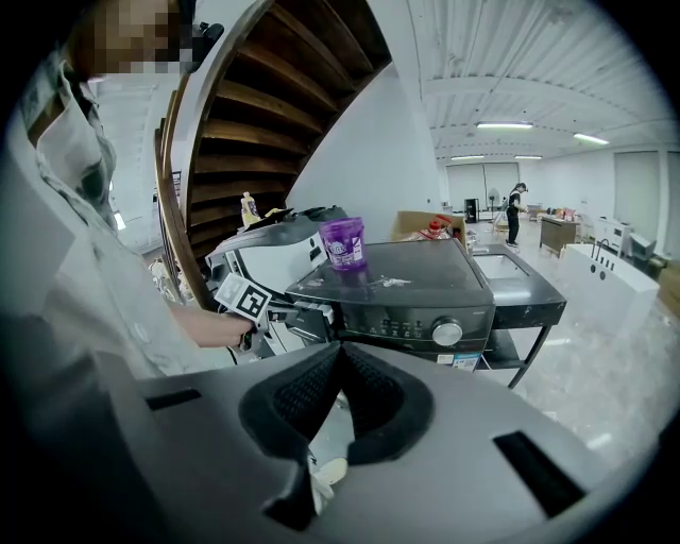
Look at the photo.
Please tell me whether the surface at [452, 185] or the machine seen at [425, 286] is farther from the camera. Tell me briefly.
I'd go with the surface at [452, 185].

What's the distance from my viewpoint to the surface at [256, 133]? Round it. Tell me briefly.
About 105 centimeters from the camera.

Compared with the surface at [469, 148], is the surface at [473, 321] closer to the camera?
yes

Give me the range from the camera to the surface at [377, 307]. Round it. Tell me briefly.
Estimated at 37 centimeters.

